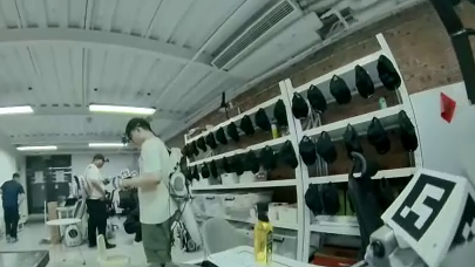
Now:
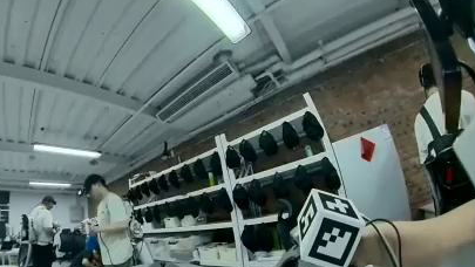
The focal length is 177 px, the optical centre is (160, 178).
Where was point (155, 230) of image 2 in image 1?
[211, 186]
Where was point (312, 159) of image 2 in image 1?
[388, 112]
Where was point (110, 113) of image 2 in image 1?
[162, 64]
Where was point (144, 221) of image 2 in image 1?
[201, 177]
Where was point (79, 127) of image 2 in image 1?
[131, 83]
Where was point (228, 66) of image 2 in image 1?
[288, 2]
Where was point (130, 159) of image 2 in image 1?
[187, 114]
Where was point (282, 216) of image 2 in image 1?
[353, 174]
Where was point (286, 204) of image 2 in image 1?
[361, 159]
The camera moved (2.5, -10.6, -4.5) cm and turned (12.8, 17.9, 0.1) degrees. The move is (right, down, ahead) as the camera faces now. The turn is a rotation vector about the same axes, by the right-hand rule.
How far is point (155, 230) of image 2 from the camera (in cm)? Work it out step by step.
Match in image 1: (211, 186)
Lens distortion: small
Corrected for the turn = (211, 186) rotated by (-12.8, -17.9, -0.1) degrees = (155, 226)
Parallax in y = 226 - 230 = -4 px, too small to triangulate
Estimated depth ≈ 279.7 cm
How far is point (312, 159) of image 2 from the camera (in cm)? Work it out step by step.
Match in image 1: (388, 112)
Lens distortion: too large to triangulate
Estimated depth ≈ 125.0 cm
